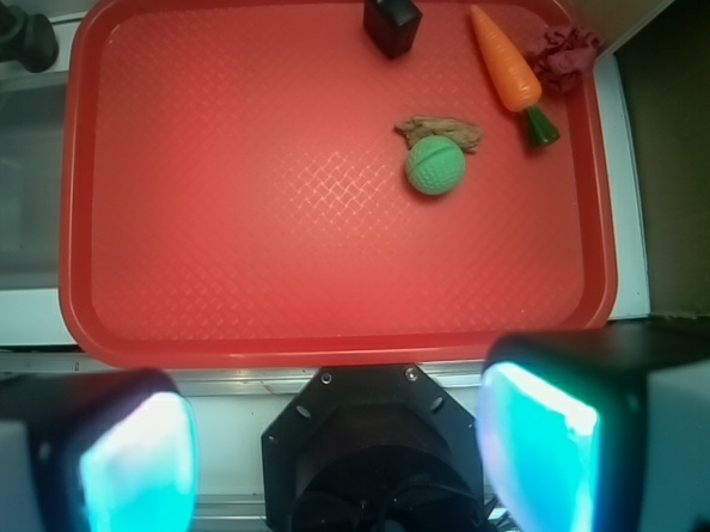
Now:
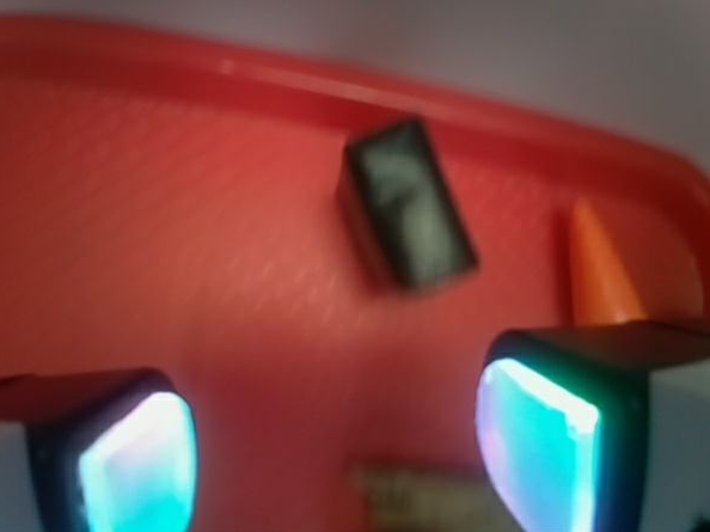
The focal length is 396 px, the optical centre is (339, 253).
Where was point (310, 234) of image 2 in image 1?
[355, 44]
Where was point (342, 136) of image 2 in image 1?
[360, 1]
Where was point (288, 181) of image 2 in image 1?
[340, 24]
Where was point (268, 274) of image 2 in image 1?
[341, 63]
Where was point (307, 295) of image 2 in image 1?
[360, 68]
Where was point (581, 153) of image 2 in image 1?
out of view
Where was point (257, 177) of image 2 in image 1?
[327, 25]
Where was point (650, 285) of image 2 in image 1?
[523, 40]
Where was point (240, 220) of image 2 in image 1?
[324, 44]
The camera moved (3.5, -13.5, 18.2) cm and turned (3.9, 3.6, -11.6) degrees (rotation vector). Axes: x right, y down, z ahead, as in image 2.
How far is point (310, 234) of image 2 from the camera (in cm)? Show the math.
Match in image 1: (355, 44)
Lens distortion: small
Without the rotation = (355, 44) rotated by (-3.9, -3.6, 11.6) degrees = (368, 83)
Shift in y = 83 − 234 = -151 px
Pixels from centre = 83 − 253 = -170 px
Depth = (focal length × move down − pixels from centre × move ahead) / shift = (396 × (-13.5) − (-170) × 18.2) / (-151) = (-5346 − (-3094)) / (-151) = -2252 / (-151) = 14.9 cm
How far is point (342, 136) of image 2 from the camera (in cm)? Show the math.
Match in image 1: (360, 1)
Lens distortion: too large to triangulate
Depth ≈ 14.7 cm
